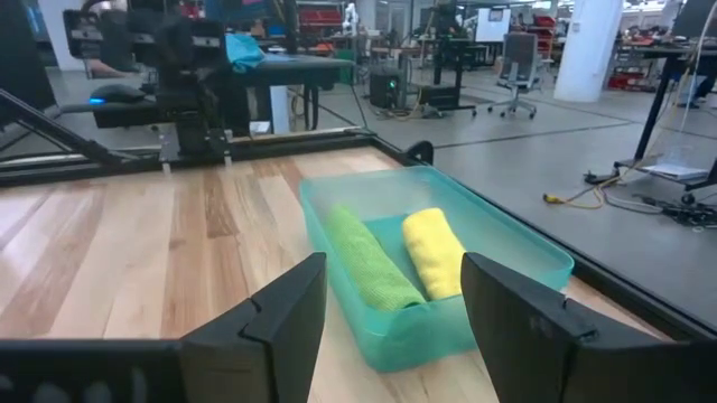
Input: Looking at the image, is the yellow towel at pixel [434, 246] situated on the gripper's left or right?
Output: The yellow towel at pixel [434, 246]? right.
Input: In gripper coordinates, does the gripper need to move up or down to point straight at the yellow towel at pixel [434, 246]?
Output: Move the gripper down.
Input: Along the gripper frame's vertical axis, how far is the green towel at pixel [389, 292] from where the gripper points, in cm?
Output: It's 10.9 cm down in the gripper's frame.
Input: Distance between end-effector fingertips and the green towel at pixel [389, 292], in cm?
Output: I estimate 18.2 cm.
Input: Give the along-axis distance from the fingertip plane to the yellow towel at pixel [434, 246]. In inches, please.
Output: 9.4 in in the pointing direction.
